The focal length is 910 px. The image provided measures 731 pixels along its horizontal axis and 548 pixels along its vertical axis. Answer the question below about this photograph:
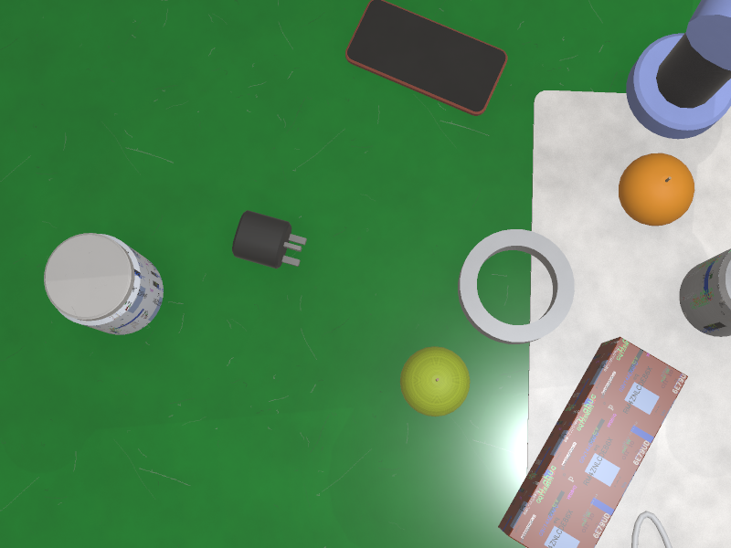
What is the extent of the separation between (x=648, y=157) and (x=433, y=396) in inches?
11.76

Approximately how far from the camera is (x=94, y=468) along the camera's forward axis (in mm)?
855

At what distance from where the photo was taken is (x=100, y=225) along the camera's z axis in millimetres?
892

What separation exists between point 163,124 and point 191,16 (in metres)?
0.12

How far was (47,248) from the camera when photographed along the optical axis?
88.9 centimetres

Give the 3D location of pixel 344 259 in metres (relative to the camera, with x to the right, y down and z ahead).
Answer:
(-0.020, -0.014, 0.883)

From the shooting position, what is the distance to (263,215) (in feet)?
2.82

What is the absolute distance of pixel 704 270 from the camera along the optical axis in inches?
31.92

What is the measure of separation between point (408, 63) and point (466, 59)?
5.8cm

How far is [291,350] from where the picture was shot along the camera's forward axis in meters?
0.87

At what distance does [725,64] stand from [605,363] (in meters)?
0.27

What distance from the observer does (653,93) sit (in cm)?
86.6

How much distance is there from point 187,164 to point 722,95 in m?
0.52

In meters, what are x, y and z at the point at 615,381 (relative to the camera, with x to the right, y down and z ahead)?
(0.218, 0.094, 0.789)

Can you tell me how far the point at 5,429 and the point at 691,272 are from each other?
667 mm

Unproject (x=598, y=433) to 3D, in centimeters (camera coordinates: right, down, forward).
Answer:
(20.2, 13.8, 78.2)

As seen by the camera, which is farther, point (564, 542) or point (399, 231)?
point (399, 231)

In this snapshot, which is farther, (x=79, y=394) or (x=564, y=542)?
(x=79, y=394)

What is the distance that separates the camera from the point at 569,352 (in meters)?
0.86

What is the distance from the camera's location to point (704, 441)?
0.85 m
